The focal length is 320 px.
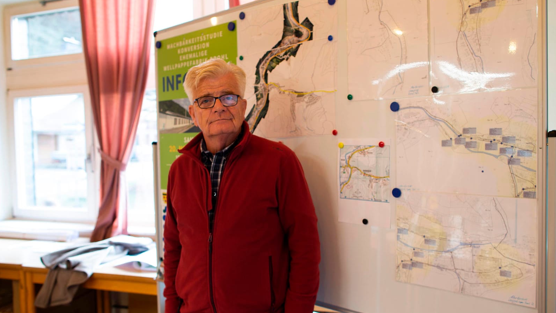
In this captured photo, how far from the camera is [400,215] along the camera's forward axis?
3.45ft

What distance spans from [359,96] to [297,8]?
446 millimetres

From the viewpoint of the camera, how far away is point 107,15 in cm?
260

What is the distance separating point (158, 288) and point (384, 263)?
1.24 metres

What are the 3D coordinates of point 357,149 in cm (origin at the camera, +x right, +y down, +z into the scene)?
(28, -3, 113)

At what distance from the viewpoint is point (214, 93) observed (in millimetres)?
1089

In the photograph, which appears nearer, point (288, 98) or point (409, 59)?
point (409, 59)

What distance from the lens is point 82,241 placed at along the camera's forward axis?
2.70 meters

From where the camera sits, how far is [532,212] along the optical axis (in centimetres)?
87

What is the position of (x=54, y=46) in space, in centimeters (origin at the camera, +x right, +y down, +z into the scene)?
(-203, -100, 304)

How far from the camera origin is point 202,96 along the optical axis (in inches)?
43.4

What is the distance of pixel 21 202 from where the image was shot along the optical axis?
3.18 m

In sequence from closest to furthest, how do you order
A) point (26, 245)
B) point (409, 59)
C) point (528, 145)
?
point (528, 145), point (409, 59), point (26, 245)

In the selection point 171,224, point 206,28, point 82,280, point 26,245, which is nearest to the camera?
point 171,224

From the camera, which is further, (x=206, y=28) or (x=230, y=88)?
(x=206, y=28)

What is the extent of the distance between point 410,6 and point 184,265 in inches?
45.7

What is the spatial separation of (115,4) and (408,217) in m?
2.64

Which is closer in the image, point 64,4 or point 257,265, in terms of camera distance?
point 257,265

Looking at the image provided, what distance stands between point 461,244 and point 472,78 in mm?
499

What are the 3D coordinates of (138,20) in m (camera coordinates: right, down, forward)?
(-1.06, -1.03, 2.52)

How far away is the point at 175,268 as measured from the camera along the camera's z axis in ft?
4.22

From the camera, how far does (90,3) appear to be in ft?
8.65

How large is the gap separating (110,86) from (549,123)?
298 centimetres
